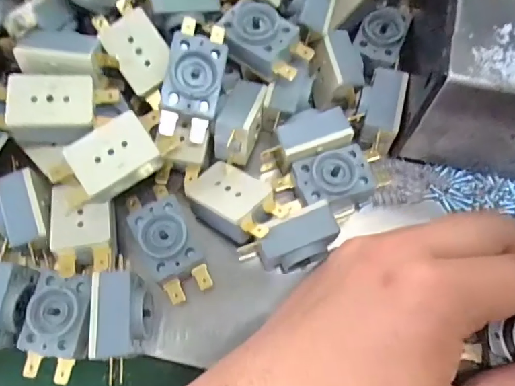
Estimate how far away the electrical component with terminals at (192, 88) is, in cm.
22.2
